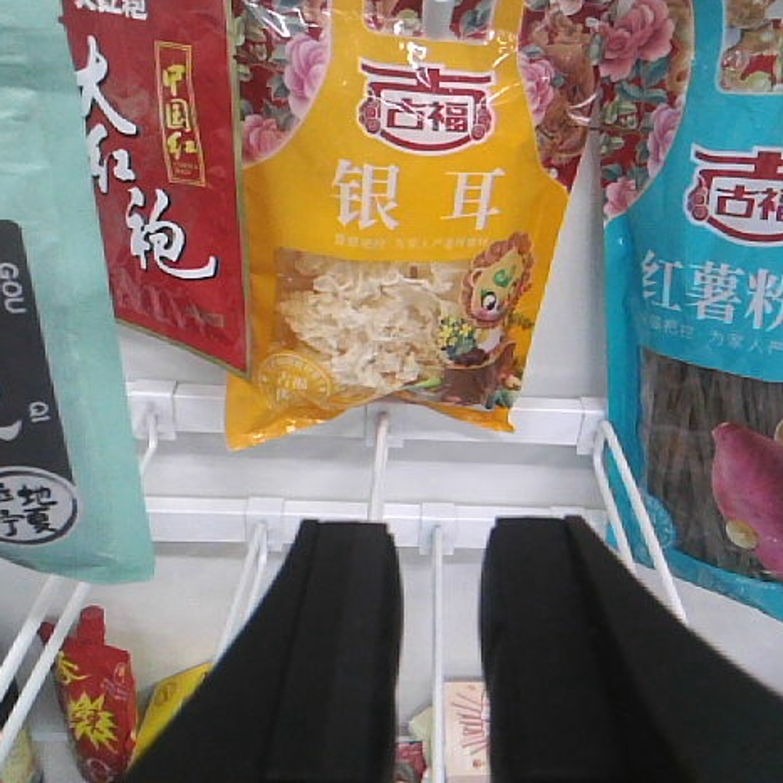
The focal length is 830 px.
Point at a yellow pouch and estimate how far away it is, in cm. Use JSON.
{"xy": [404, 213], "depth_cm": 41.3}
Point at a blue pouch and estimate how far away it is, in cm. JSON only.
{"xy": [782, 300], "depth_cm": 41.4}
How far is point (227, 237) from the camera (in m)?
0.411
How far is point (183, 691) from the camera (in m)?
0.659
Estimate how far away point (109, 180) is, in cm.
42.7
